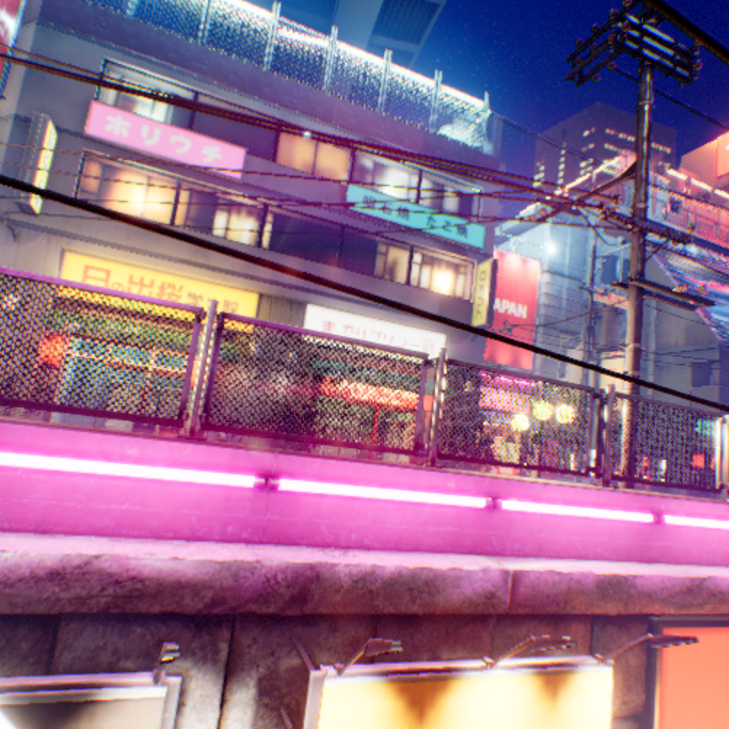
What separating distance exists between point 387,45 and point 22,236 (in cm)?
2479

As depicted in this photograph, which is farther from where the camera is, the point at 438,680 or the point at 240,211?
the point at 240,211

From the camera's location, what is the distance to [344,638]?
3.83 metres

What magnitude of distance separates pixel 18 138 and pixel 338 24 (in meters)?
19.6

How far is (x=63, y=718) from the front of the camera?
2504 mm

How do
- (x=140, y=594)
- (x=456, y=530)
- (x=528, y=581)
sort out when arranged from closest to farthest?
(x=140, y=594) < (x=528, y=581) < (x=456, y=530)

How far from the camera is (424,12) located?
26457 mm

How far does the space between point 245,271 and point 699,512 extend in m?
12.7

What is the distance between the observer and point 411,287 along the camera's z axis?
55.9 feet

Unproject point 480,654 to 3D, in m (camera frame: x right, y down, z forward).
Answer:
(1.05, 2.65, 4.32)

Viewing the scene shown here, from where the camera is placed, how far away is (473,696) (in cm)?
354

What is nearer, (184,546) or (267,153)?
(184,546)

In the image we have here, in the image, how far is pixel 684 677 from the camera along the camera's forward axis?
5.13 meters

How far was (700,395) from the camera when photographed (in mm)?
21968

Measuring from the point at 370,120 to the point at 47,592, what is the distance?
17.6 meters

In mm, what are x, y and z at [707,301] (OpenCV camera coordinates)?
(5594, -1021, 8021)

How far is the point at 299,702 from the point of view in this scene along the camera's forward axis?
3.64 metres

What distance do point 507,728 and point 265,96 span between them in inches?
679

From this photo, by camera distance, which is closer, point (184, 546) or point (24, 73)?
point (184, 546)

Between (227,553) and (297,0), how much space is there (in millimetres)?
31543

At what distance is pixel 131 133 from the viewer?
44.5 ft

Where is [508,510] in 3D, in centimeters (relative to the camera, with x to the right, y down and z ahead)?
(150, 154, 502)

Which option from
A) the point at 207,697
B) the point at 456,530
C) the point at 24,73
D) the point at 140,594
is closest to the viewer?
the point at 140,594
